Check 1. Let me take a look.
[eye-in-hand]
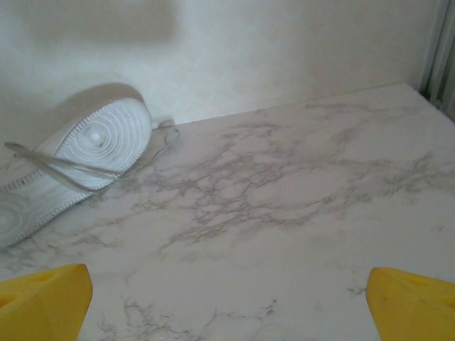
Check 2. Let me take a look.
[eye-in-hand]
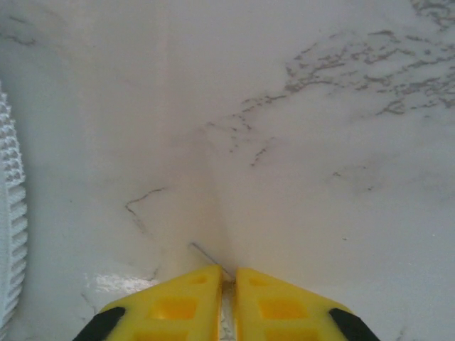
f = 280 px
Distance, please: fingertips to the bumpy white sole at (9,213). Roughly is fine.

I'd put it at 72 mm.

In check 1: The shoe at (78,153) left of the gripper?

yes

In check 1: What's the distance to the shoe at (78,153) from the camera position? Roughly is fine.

It's about 383 mm away.

